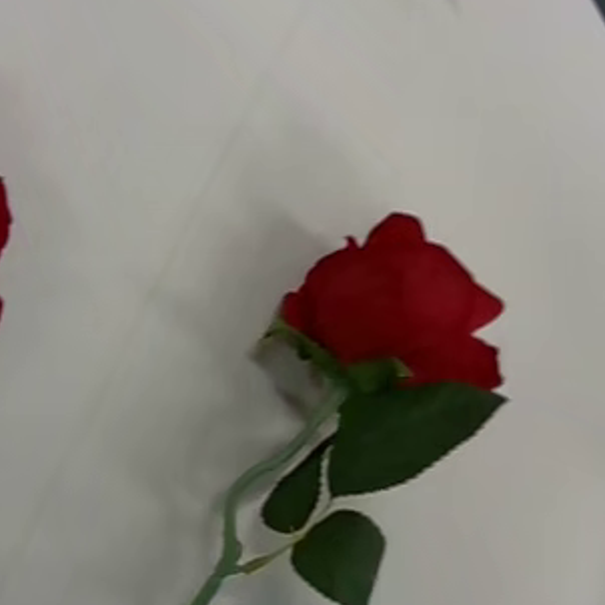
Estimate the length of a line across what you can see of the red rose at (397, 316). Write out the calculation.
Actual size ≈ 7.0 cm
Endpoints: (333, 252), (462, 381)
Size in pixels = √((462 − 333)² + (381 − 252)²) = 182 px
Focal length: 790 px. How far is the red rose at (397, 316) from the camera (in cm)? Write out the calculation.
Depth = focal length × actual size ÷ size in pixels = 790 × 7.0 ÷ 182 = 30.4 cm
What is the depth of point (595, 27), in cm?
49.8
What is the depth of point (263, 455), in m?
0.318
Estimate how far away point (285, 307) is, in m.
0.314
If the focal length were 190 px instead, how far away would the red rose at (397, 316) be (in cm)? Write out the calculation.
Depth = focal length × actual size ÷ size in pixels = 190 × 7.0 ÷ 182 = 7.3 cm
